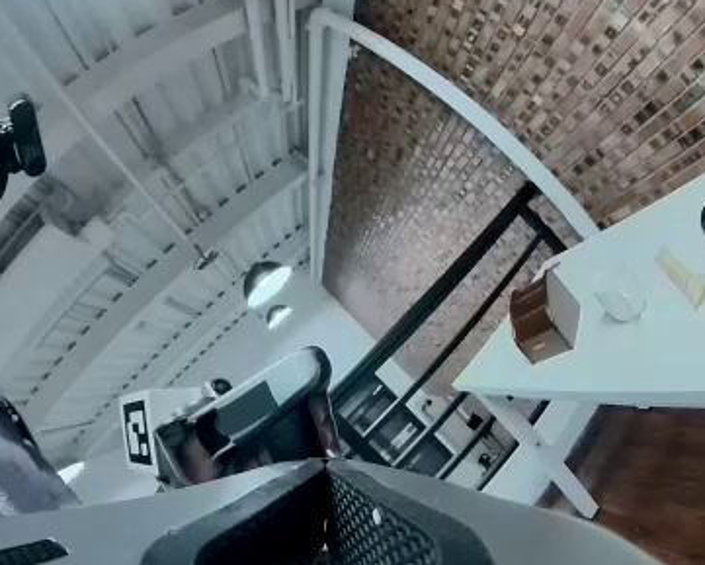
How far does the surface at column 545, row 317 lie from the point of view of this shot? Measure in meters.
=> approximately 0.528 m
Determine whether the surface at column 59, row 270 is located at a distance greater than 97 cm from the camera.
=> yes
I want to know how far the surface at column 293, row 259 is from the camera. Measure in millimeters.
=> approximately 5086 mm
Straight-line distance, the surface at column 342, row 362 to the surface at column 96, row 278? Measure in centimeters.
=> approximately 418.3 cm
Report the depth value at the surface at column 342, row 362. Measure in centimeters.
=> approximately 520.4 cm
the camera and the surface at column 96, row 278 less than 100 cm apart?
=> no
